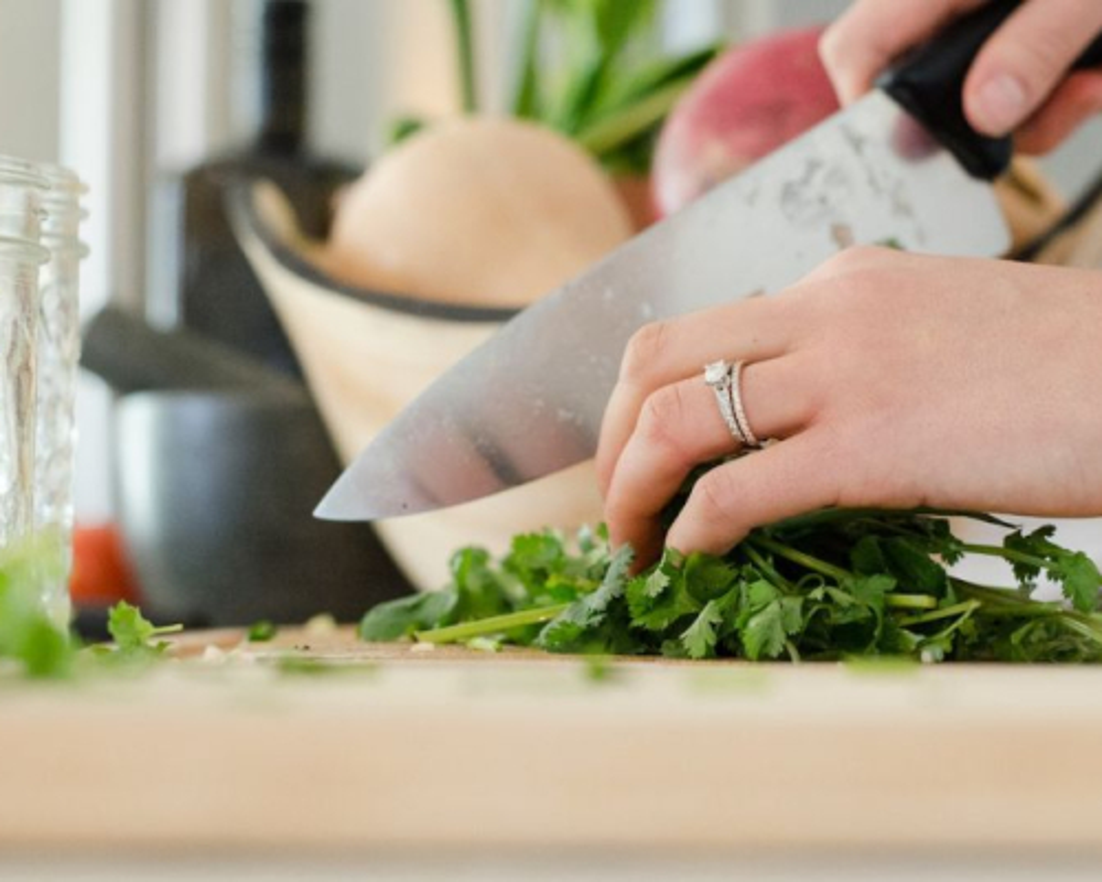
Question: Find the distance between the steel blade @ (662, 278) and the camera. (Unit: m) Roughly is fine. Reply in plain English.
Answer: The camera is 0.77 metres from the steel blade @ (662, 278).

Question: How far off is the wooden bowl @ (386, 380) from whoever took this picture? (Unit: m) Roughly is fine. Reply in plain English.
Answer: Estimated at 0.98 metres.

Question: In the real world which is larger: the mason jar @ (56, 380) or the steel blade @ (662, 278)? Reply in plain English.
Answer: In real life, the steel blade.

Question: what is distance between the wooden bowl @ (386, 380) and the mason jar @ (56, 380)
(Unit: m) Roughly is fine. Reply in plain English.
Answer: Around 0.25 metres, point to point.

